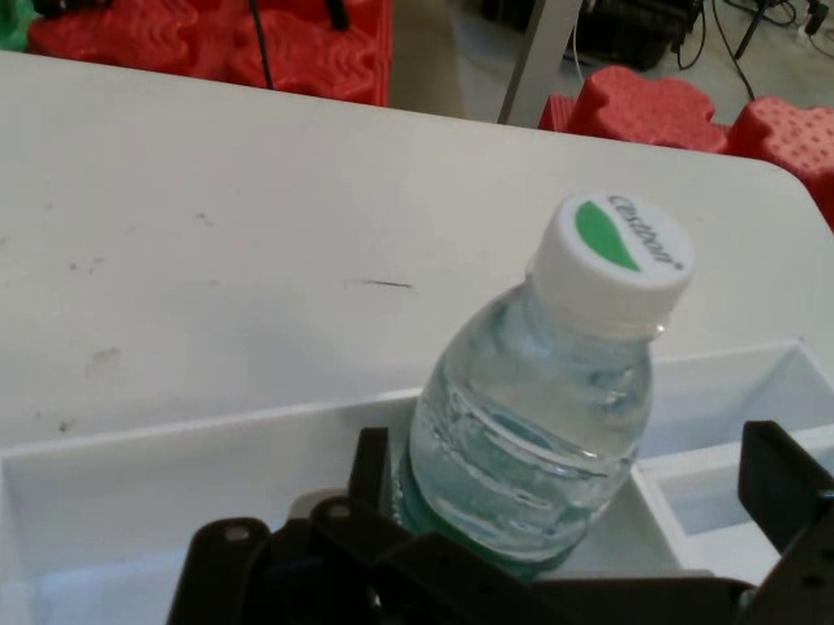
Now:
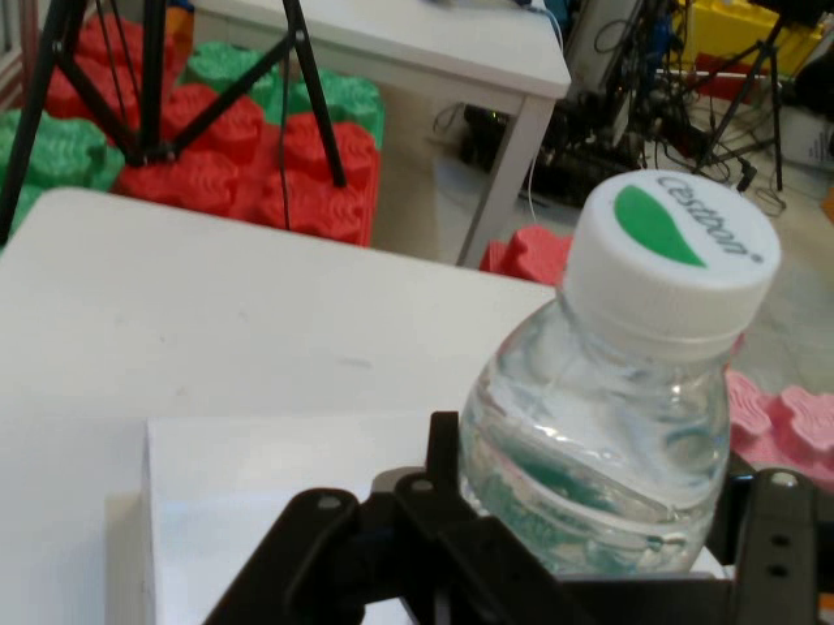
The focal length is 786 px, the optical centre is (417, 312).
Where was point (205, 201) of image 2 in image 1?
[152, 57]
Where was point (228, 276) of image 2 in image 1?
[179, 159]
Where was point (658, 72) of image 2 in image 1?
out of view
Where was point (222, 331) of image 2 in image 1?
[170, 245]
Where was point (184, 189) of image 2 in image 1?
[122, 43]
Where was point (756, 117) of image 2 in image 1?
out of view
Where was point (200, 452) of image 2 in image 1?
[110, 482]
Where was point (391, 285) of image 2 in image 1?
[427, 159]
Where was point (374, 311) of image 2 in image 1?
[406, 200]
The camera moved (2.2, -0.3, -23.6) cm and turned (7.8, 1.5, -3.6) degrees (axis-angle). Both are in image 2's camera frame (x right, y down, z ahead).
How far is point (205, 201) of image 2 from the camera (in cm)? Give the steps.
In image 1: (152, 57)
Lens distortion: small
Corrected for the turn = (152, 57) rotated by (-7.8, -1.5, 3.6) degrees = (152, 153)
Shift in x = 152 - 205 = -53 px
Pixels from centre = 152 - 417 = -265 px
Depth = (focal length * move right - pixels from centre * move ahead) / shift = (786 * 2.2 - (-265) * (-23.6)) / (-53) = (1729.2 - 6254) / (-53) = -4524.8 / (-53) = 85.4 cm
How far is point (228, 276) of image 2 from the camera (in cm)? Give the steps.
In image 1: (179, 159)
Lens distortion: small
Corrected for the turn = (179, 159) rotated by (-7.8, -1.5, 3.6) degrees = (168, 252)
Shift in x = 168 - 228 = -60 px
Pixels from centre = 168 - 417 = -249 px
Depth = (focal length * move right - pixels from centre * move ahead) / shift = (786 * 2.2 - (-249) * (-23.6)) / (-60) = (1729.2 - 5876.4) / (-60) = -4147.2 / (-60) = 69.1 cm
